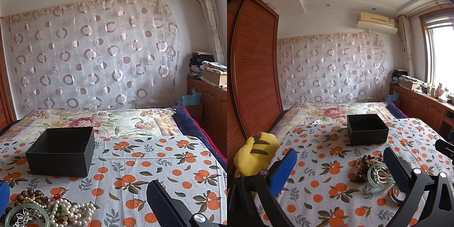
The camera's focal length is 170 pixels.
the spot at pixel 154,169 camera distance (feet) = 1.1
the orange-print cloth at 175,170 depth estimate (feet) = 1.1
depth to the spot at pixel 59,101 (feet) = 7.4
the spot at pixel 197,83 z-depth (feet) = 6.3
distance between the orange-print cloth at 175,170 and the spot at pixel 55,13 (feet) = 7.6
